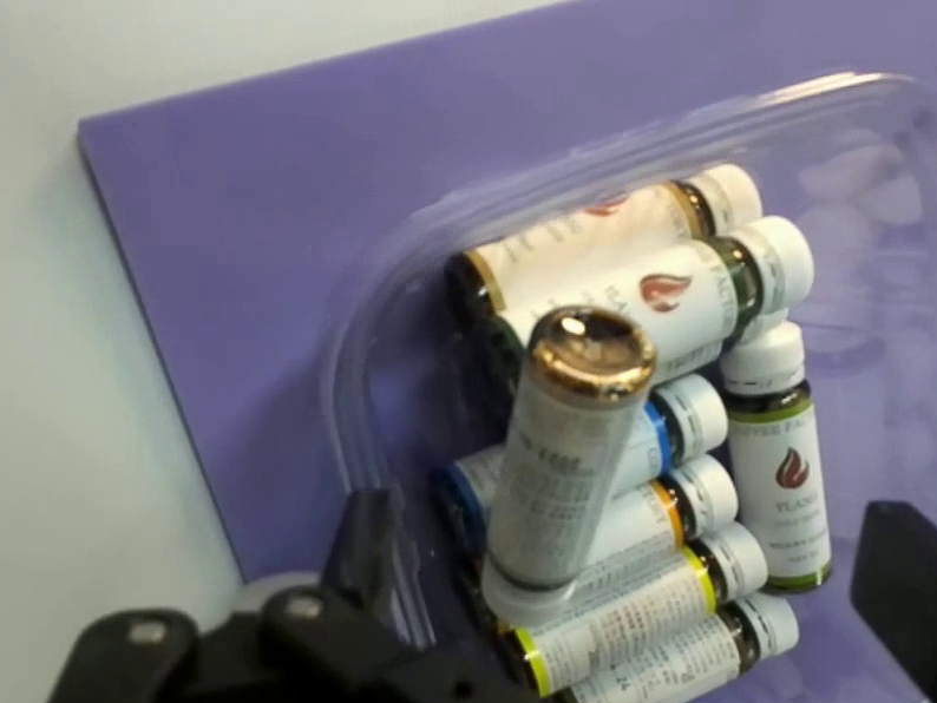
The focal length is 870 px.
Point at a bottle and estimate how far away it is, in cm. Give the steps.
Location: (770, 399)
Edge pixels: (731, 465), (819, 453)
Apparent size = sqrt((819 - 731)^2 + (465 - 453)^2) = 89 px
Physical size ≈ 2.4 cm
Depth = focal length * physical size / apparent size = 870 * 2.4 / 89 = 23.5 cm
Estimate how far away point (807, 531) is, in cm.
24.7
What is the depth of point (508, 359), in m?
0.183
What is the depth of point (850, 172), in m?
0.244
